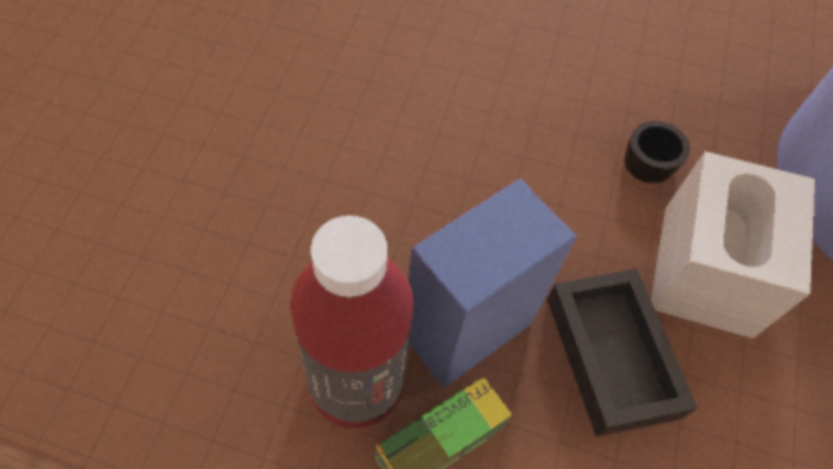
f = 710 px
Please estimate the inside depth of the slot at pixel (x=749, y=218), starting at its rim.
3.8 cm.
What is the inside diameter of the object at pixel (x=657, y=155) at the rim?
3.0 cm.
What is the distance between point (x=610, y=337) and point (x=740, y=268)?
8.3 cm.
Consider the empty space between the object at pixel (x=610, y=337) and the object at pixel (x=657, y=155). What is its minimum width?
8.0 cm.
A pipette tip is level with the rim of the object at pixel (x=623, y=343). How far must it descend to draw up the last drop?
1.5 cm.
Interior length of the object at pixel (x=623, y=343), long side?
7.4 cm.
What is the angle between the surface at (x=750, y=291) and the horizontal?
90°.
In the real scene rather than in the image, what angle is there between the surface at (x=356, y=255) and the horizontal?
0°.
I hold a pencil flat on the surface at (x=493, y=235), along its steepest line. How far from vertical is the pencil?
90°.
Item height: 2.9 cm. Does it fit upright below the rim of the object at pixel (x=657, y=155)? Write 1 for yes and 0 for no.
0
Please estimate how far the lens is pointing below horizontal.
60°.
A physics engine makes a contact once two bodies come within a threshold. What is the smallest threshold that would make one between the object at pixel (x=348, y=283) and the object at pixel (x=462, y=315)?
1.2 cm.
